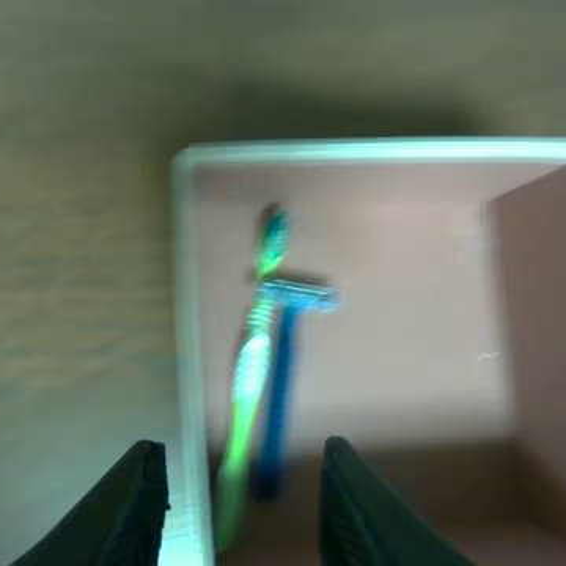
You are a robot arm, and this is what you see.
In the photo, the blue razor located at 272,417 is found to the right of the gripper.
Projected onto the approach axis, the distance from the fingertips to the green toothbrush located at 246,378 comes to 154 mm.
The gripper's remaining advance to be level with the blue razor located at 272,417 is 148 mm.
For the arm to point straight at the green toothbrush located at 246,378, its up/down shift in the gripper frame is 94 mm down.
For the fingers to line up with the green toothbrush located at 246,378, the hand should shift 9 mm to the right.
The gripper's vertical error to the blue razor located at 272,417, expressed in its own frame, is 116 mm down.
